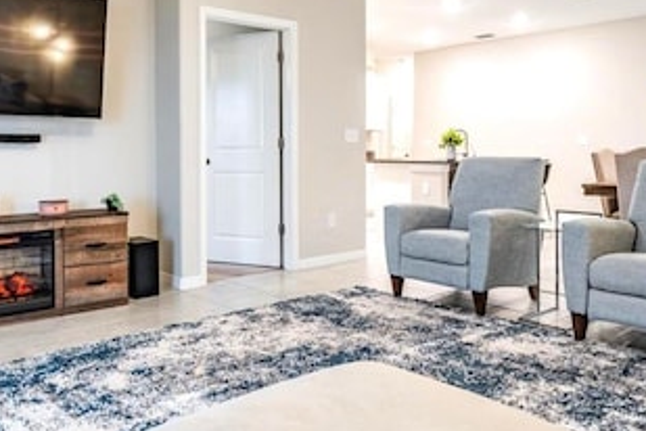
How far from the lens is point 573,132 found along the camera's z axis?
868 cm

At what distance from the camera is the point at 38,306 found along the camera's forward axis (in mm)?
4028

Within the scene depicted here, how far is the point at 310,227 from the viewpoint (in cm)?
550

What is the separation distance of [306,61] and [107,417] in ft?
11.8

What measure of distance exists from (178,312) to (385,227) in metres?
1.44

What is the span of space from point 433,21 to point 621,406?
6.56m

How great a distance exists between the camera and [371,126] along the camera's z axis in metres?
11.3

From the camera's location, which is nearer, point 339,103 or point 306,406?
point 306,406

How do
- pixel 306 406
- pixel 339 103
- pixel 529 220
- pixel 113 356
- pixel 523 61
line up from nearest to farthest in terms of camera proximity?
pixel 306 406
pixel 113 356
pixel 529 220
pixel 339 103
pixel 523 61

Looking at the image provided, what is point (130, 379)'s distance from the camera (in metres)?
2.85

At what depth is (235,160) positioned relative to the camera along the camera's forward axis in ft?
18.4

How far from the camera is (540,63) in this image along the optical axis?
893 cm

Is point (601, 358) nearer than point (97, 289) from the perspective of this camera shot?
Yes

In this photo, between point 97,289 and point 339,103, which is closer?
point 97,289

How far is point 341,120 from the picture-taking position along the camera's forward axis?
5647 mm

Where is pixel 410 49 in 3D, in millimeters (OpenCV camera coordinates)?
(1458, -2771, 10362)

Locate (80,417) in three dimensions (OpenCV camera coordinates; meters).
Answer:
(-0.89, 0.73, 2.46)

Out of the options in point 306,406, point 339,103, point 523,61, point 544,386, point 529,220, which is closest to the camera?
point 306,406

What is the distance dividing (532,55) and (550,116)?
933 mm

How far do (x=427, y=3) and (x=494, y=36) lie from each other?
2544mm

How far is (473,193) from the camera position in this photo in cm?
428

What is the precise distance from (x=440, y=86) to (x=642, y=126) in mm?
3360

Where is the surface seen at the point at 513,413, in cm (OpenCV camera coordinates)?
(36, 37, 126)
